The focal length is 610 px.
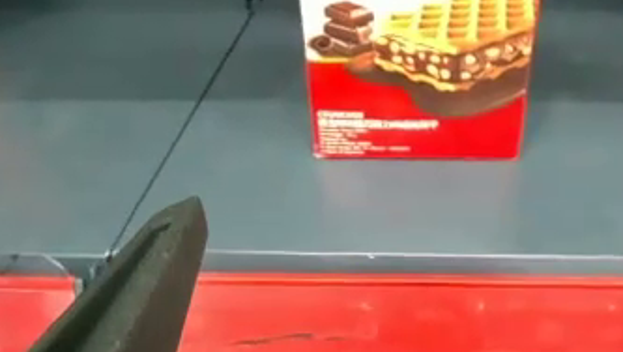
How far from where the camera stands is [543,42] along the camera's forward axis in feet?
1.371

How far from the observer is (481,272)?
227 mm

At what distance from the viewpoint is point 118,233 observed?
0.262m

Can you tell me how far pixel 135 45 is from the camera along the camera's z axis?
437 millimetres

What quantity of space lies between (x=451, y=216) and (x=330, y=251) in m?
0.054

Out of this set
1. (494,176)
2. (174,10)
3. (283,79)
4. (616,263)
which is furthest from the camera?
(174,10)

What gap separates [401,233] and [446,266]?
24mm

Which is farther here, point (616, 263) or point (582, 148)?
point (582, 148)

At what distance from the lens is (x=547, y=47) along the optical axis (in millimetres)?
407

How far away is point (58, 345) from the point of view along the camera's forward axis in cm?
8.6

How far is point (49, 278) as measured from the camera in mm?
254

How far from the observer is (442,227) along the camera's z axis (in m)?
0.243

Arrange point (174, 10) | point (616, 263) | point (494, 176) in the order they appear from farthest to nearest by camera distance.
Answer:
point (174, 10), point (494, 176), point (616, 263)

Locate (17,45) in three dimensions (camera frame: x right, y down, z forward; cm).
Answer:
(-19.2, -8.4, 44.8)

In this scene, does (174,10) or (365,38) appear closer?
(365,38)

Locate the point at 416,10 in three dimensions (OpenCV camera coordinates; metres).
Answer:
(0.043, -0.067, 0.253)

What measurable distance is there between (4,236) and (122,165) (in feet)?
0.198

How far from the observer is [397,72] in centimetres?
26.9

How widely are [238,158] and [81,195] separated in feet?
0.231

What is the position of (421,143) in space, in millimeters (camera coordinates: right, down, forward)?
(52, -15, 287)

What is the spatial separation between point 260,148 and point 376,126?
0.061m

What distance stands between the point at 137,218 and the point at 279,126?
92mm

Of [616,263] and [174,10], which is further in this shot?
[174,10]
